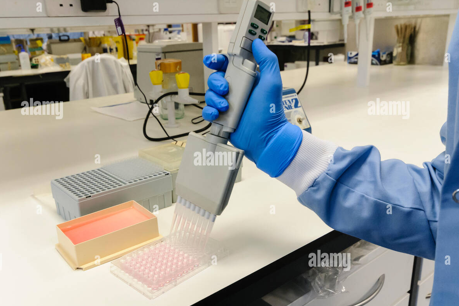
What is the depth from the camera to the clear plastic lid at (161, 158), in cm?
95.1
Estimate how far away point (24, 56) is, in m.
3.91
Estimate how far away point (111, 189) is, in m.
0.82
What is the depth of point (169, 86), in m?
1.42
